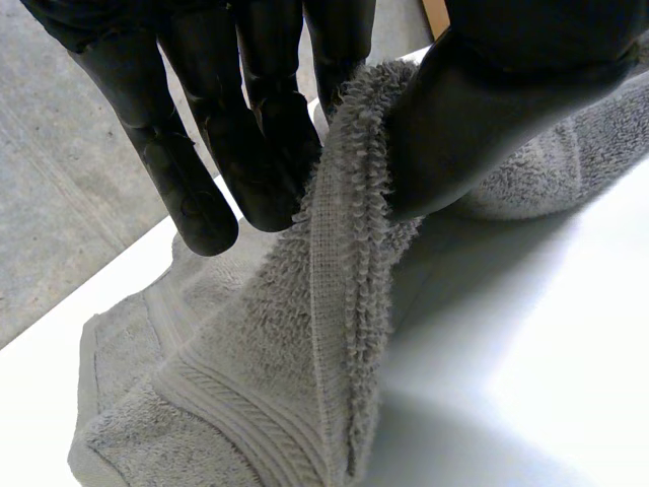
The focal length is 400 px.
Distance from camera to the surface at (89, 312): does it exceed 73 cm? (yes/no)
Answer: No
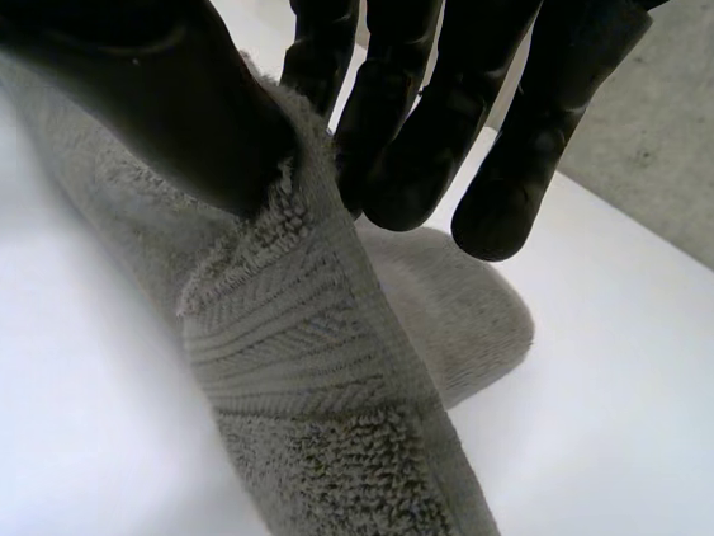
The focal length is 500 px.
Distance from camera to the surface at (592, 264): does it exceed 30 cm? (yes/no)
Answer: Yes
